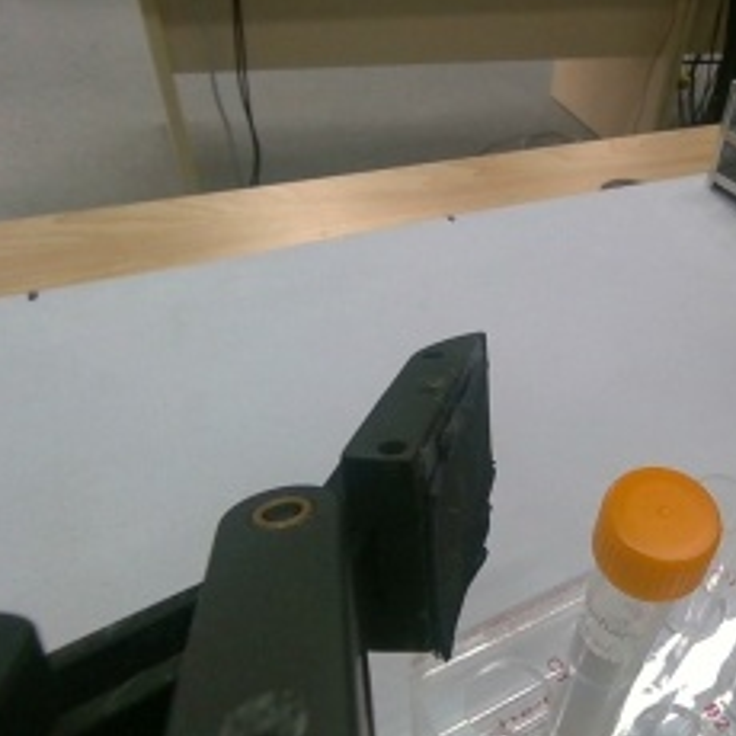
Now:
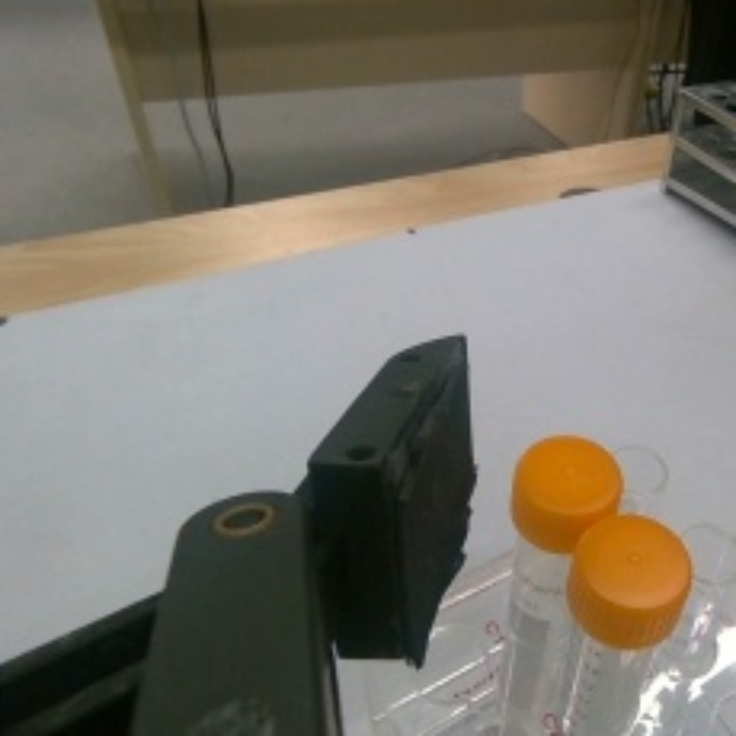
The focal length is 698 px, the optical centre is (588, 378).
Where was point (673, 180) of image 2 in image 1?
[721, 175]
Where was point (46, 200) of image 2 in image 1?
[74, 168]
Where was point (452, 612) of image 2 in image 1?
[510, 644]
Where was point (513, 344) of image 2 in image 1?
[556, 341]
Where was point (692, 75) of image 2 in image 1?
[729, 66]
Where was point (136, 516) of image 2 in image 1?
[165, 509]
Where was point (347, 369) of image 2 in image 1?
[384, 361]
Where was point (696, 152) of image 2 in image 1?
out of view
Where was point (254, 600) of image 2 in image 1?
on the gripper
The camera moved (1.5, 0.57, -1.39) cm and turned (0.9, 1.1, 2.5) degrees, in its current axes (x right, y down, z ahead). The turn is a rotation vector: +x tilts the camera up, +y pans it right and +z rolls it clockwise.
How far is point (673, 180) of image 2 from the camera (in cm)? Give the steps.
Same point in image 1: (721, 175)
Lens distortion: small
Without the rotation = (721, 175) rotated by (-0.9, -1.1, -2.5) degrees = (698, 182)
Shift in x = 698 - 673 = 25 px
Pixels from centre = 698 - 588 = 110 px
Depth = (focal length * move right - pixels from centre * move ahead) / shift = (698 * 1.5 - 110 * (-1.39)) / 25 = (1047 - (-152.9)) / 25 = 1199.9 / 25 = 48.0 cm
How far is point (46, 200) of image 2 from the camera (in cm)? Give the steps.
Same point in image 1: (74, 168)
Lens distortion: small
Without the rotation = (74, 168) rotated by (-0.9, -1.1, -2.5) degrees = (47, 200)
Shift in x = 47 - 46 = 1 px, too small to triangulate
Depth ~ 160.3 cm
